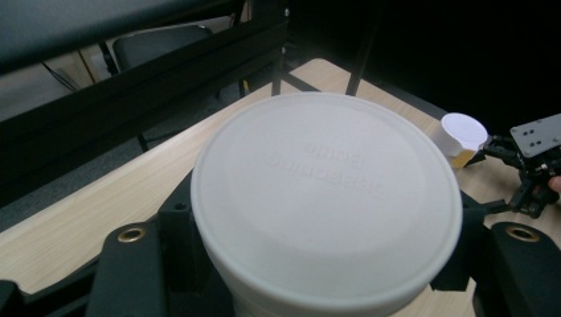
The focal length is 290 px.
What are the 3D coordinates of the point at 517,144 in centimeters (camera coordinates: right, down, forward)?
(35.3, -2.0, 41.9)

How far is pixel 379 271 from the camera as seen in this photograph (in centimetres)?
6.0

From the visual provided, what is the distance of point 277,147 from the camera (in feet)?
0.272

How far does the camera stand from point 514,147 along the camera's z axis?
45.0 cm

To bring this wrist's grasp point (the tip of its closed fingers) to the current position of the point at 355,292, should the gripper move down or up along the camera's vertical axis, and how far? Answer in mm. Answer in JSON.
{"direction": "down", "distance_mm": 20}

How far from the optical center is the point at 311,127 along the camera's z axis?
8.8cm

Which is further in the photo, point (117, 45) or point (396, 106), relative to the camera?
point (117, 45)

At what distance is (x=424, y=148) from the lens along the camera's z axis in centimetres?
8.3

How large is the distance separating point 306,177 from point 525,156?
47.9 cm

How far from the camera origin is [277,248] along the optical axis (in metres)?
0.063

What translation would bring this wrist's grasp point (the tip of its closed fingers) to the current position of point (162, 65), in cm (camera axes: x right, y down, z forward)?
(-12.6, -9.8, 16.8)

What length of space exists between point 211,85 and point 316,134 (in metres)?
0.272

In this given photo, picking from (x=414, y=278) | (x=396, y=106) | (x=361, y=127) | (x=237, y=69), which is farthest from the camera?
(x=396, y=106)

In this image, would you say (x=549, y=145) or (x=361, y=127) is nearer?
(x=361, y=127)

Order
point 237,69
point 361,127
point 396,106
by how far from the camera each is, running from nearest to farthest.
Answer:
point 361,127, point 237,69, point 396,106

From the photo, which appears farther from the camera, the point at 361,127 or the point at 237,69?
the point at 237,69

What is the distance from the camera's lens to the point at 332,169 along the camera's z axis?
0.255ft

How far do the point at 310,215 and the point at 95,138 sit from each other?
0.278 meters

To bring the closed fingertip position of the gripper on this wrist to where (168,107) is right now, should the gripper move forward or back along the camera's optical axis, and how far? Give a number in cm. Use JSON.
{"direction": "forward", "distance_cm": 19.4}

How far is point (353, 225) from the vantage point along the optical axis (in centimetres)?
6.7

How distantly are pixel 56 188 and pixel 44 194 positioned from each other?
0.047 m

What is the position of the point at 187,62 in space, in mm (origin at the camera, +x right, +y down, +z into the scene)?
(-96, -99, 297)

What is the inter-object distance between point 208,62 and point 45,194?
50.55 inches

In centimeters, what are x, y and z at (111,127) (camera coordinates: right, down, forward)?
(-16.3, -3.0, 27.8)

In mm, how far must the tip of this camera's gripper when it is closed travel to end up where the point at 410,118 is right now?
531

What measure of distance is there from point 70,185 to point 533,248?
4.949ft

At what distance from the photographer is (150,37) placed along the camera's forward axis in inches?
45.02
